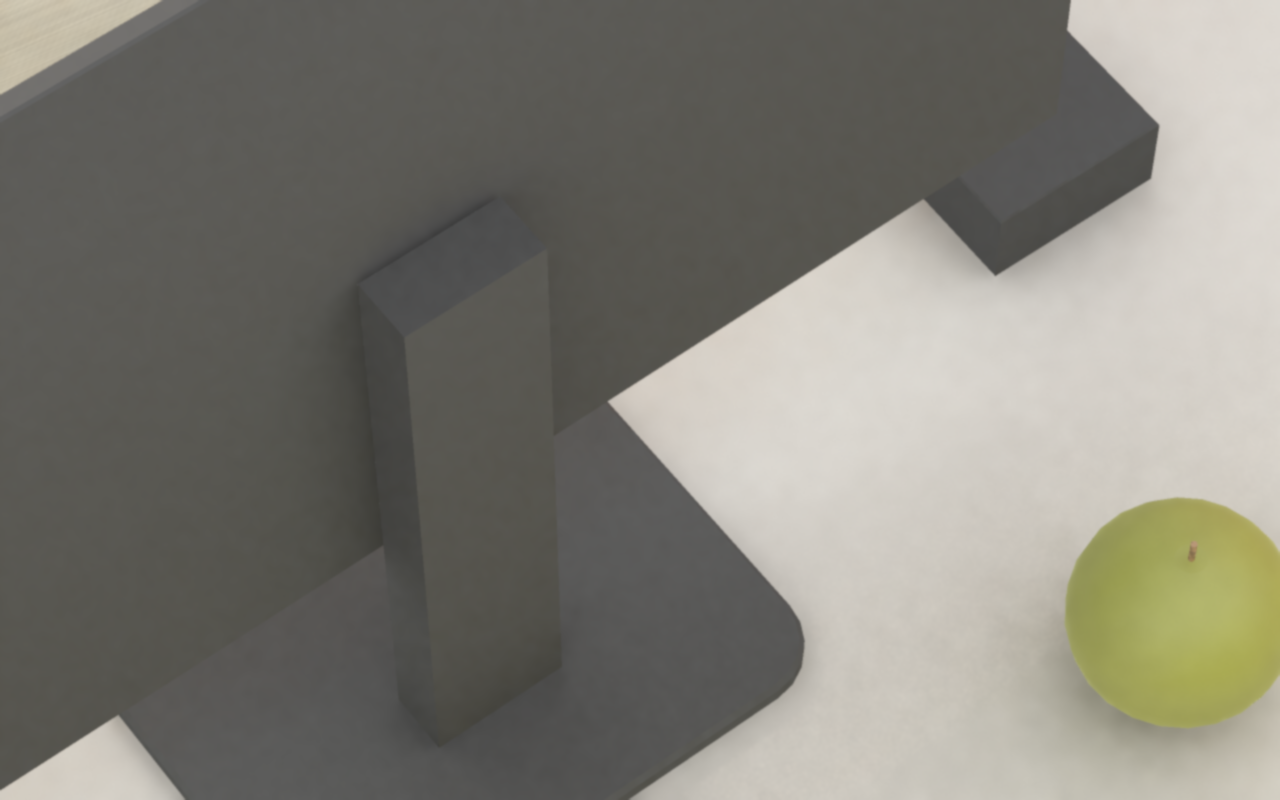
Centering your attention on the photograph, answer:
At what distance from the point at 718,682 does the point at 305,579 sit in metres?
0.18

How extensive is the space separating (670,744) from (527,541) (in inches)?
4.57

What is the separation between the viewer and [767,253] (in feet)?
5.24

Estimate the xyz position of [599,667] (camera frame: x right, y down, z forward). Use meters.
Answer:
(-0.015, 0.097, 1.665)

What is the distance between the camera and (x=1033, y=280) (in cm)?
176.7

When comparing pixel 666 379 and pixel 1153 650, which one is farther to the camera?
pixel 666 379

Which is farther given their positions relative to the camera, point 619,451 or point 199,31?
point 619,451

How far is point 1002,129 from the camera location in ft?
5.40

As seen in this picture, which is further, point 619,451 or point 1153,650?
point 619,451

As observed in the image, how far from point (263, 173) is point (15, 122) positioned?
116 mm

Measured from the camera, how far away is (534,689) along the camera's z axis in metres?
1.66

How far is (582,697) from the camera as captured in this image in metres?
1.66

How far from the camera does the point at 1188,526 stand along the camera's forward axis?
5.317ft

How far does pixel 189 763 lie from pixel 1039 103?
1.268 feet

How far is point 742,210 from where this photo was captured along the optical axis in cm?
156.3

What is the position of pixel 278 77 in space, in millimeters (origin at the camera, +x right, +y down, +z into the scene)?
(-104, -93, 1321)

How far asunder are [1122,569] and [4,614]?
16.13 inches

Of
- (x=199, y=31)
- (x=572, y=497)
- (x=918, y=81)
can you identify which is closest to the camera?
(x=199, y=31)

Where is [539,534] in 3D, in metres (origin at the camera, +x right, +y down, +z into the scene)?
(-0.035, 0.046, 1.577)

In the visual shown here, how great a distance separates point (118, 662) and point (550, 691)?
8.13 inches

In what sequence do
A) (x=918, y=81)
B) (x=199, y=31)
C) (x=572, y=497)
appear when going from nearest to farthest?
(x=199, y=31) → (x=918, y=81) → (x=572, y=497)

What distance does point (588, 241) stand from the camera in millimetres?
1509

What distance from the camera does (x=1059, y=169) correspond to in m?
1.75
